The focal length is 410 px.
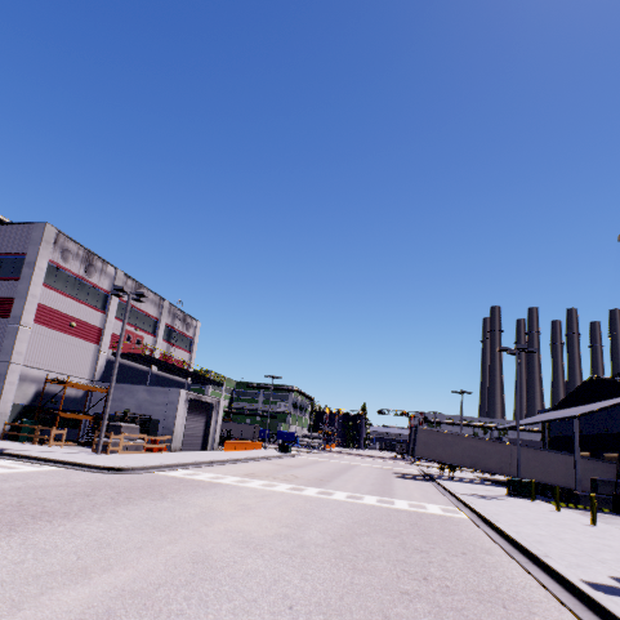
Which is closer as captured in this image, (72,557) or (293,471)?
(72,557)

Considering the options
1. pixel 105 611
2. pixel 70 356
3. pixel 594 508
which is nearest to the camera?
pixel 105 611

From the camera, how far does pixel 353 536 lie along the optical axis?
10.9 meters

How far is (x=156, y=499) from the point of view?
42.1 ft

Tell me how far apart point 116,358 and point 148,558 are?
1925 cm

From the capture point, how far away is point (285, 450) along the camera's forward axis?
4984 cm

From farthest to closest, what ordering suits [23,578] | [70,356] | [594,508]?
[70,356] > [594,508] > [23,578]

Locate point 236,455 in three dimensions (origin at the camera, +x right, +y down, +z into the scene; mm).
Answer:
(-6580, 13054, 35270)

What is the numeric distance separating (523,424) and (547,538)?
88.8 feet

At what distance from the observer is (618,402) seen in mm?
27194

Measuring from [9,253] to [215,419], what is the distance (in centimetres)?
2133

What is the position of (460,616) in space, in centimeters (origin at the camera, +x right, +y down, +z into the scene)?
(238, 489, 628)

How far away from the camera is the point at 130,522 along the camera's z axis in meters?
9.57

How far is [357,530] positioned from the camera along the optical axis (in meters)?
11.7

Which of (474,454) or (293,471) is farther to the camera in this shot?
(474,454)

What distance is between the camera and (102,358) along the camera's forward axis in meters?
34.0

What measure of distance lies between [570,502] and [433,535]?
91.1 ft

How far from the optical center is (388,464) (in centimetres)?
5654

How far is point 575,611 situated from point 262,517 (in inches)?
312

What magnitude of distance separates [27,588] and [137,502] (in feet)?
23.4

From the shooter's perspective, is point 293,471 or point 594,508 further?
point 293,471

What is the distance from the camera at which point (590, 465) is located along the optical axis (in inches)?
1309

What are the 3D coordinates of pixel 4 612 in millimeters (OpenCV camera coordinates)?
(-3785, 3760, 4635)
